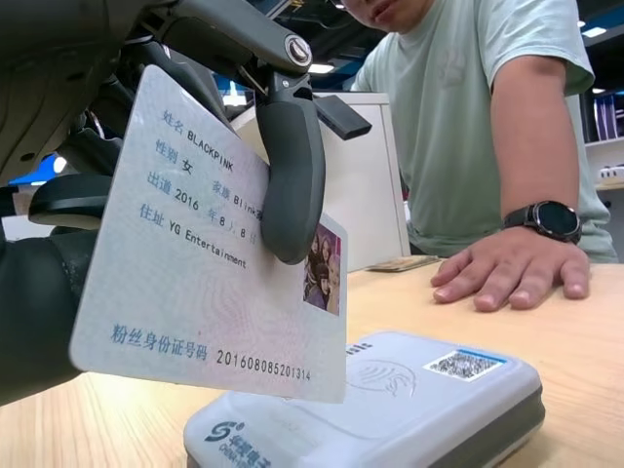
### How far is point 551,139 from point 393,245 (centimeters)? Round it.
22 centimetres

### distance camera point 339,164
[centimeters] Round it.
55 centimetres

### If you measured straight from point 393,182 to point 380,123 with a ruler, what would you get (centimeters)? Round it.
8 centimetres

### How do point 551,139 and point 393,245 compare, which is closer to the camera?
point 551,139

